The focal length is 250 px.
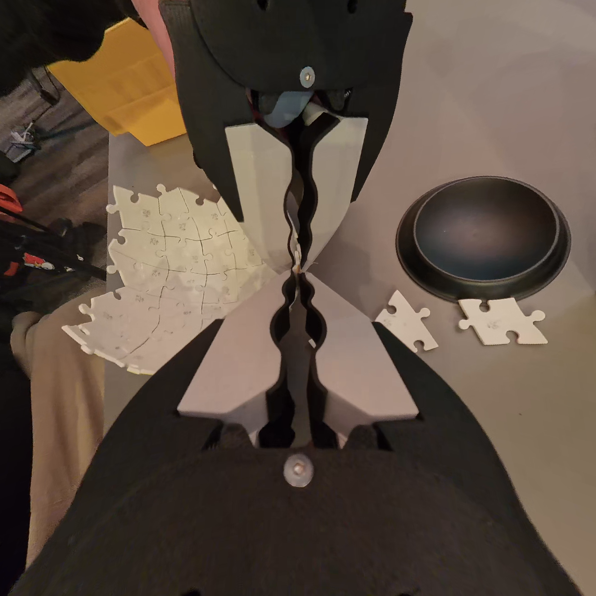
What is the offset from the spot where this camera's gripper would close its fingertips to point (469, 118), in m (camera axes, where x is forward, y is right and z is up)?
(0.035, 0.128, 0.120)

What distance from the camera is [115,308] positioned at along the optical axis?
0.153 meters

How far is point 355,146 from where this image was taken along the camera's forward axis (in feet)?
0.386

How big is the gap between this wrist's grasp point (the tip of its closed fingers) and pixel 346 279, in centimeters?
4.3

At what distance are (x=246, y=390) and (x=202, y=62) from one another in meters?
0.105

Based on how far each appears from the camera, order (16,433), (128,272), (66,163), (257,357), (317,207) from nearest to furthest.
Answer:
1. (257,357)
2. (317,207)
3. (128,272)
4. (16,433)
5. (66,163)

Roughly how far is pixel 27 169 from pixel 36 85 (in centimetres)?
94.9

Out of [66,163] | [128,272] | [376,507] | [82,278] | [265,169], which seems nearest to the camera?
[376,507]

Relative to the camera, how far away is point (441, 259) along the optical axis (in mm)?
150

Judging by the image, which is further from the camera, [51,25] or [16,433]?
[16,433]

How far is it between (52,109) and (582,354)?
393.8 centimetres

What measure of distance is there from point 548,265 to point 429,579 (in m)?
0.161

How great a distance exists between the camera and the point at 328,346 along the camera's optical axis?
3.32 inches

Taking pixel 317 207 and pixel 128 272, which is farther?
pixel 128 272

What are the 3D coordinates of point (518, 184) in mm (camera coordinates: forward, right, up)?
(149, 132, 68)

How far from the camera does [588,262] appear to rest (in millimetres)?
135

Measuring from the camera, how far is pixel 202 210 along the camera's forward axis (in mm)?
191

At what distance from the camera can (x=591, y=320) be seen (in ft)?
0.418

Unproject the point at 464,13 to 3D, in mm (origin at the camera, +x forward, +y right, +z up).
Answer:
(222, 147, 252)

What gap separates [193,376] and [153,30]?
135 mm

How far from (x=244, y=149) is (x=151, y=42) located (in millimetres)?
222

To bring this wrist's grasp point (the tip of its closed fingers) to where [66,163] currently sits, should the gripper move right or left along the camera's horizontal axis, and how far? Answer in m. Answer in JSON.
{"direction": "left", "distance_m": 1.836}

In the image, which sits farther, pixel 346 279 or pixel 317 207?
pixel 346 279

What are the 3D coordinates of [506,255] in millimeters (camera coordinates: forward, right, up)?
(140, 116, 23)

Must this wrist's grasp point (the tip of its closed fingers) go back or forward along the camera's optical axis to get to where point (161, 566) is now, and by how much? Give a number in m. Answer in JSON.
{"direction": "back", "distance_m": 0.114}

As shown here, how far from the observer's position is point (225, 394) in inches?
2.69

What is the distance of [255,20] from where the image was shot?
0.077m
